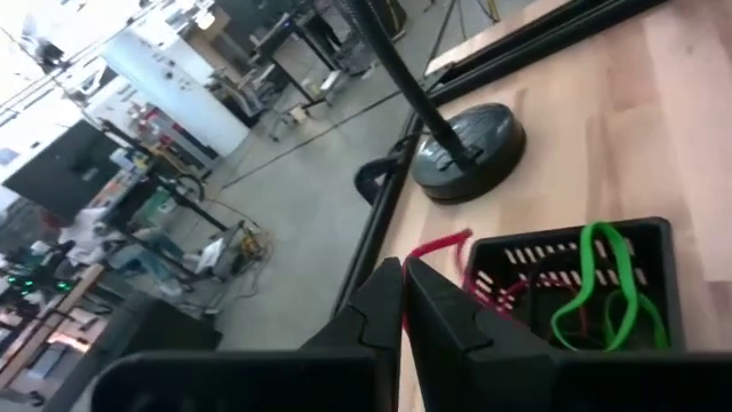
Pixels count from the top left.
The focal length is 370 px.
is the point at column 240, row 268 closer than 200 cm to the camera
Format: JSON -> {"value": false}
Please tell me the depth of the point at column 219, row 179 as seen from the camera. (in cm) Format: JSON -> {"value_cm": 520}
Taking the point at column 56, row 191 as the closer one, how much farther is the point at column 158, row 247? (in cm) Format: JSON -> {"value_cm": 68}
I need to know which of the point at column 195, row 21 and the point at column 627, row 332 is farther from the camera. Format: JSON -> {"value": "point at column 195, row 21"}
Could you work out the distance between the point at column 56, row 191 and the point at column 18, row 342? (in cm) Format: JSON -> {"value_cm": 93}
